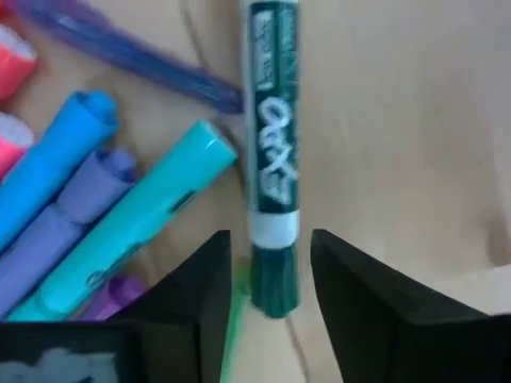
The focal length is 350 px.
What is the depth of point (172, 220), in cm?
13.3
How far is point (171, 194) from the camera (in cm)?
11.4
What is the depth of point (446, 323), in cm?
4.9
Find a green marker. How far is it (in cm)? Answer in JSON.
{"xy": [272, 202], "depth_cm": 10.9}
